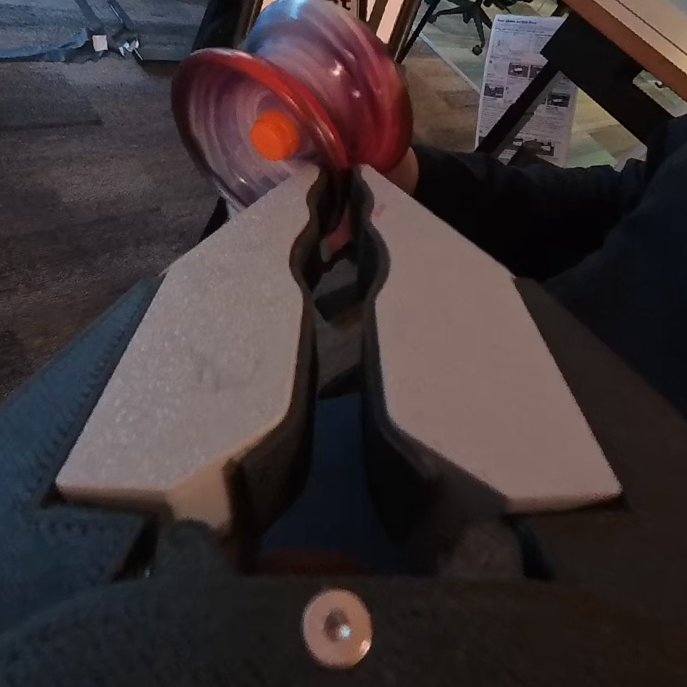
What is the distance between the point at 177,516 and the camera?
0.068 meters

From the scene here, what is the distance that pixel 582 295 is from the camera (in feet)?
0.925

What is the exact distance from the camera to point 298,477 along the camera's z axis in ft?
0.270

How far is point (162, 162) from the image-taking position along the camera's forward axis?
1818 mm

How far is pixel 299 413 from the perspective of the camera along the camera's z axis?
76mm

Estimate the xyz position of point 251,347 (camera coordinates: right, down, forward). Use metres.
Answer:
(-0.013, -0.001, 0.084)

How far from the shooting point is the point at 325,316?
1.789 metres

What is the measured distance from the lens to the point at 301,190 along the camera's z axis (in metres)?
0.113

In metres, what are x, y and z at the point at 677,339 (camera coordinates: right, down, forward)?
(0.131, -0.005, 0.232)

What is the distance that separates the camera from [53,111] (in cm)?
170.3

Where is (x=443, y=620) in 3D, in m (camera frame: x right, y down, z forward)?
(0.009, 0.023, 0.057)

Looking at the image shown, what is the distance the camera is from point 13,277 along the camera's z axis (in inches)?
54.69
